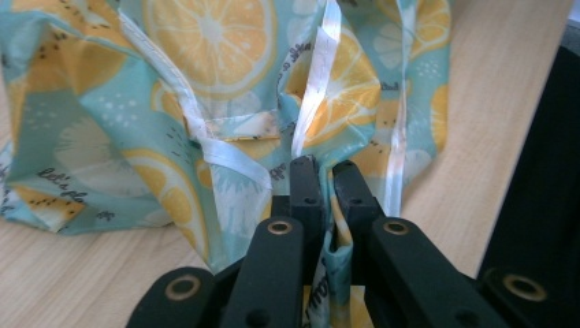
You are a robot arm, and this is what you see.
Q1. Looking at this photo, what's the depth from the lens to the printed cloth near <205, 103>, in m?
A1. ~0.133 meters

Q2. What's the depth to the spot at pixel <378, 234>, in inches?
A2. ~2.7 inches

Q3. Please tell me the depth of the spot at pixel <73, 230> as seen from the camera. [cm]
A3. ~14.1 centimeters

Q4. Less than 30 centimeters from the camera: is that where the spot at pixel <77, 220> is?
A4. yes

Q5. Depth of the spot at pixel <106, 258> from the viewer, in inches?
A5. ~5.5 inches

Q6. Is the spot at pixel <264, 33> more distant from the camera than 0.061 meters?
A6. yes

